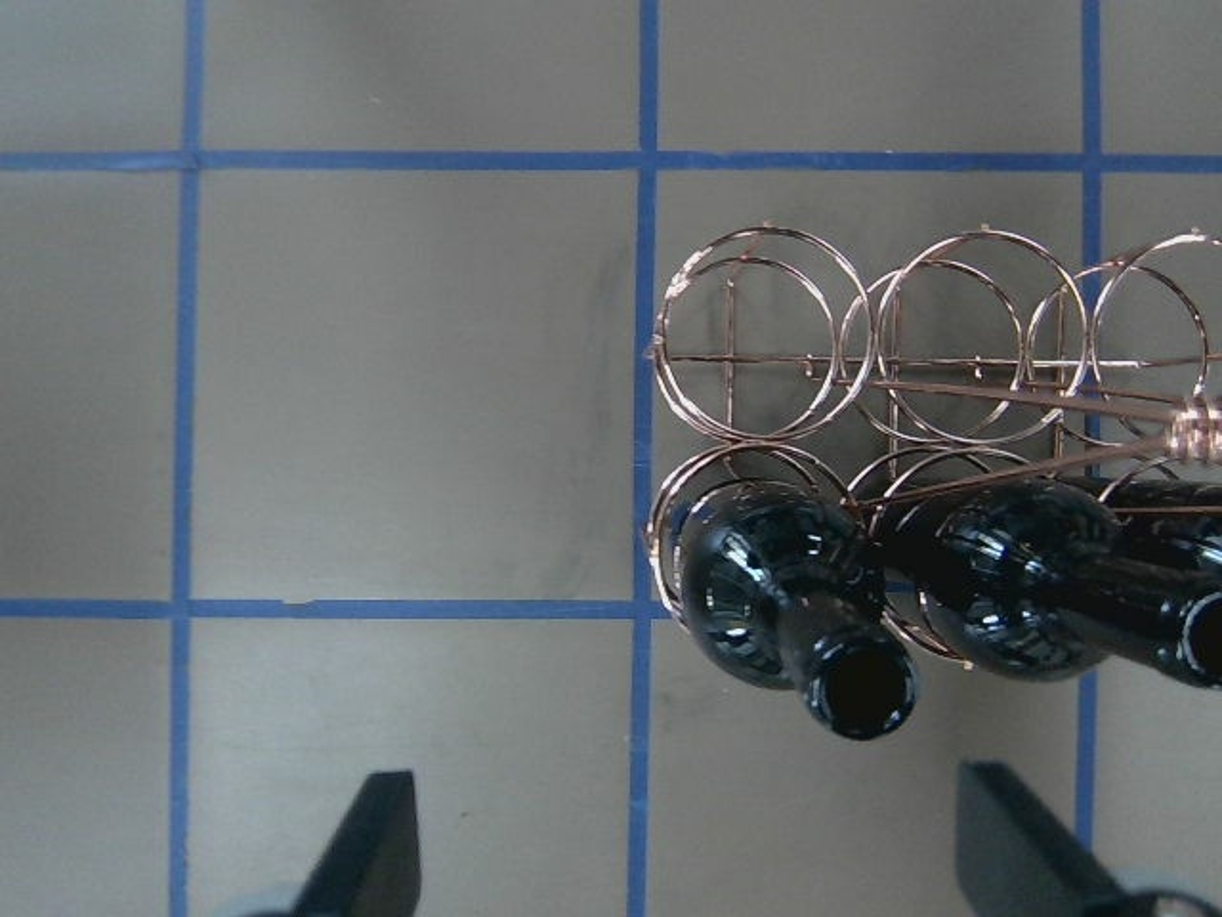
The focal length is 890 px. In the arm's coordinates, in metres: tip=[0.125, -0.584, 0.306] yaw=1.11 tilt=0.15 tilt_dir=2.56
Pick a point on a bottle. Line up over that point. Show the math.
Bottle: pixel (778, 572)
Spot straight below the gripper: (634, 596)
Gap right in the picture ≈ 0.044 m
Gap up in the picture ≈ 0.026 m
Picture right, in the arm's axes = (cos(yaw), sin(yaw)) = (cos(1.11), sin(1.11)) = (0.445, 0.896)
Picture up, in the arm's axes = (-sin(yaw), cos(yaw)) = (-0.896, 0.445)
Move = gap right × picture right + gap up × picture up = 0.044 × (0.445, 0.896) + 0.026 × (-0.896, 0.445) = (-0.004, 0.051) m
New position = tip + move = (0.125, -0.584) + (-0.004, 0.051) = (0.121, -0.533) m
Length of the move = √((-0.004)² + 0.051²) = 0.051 m
Already lined up (within 0.02 m)? 0.051 ≥ 0.02, so no
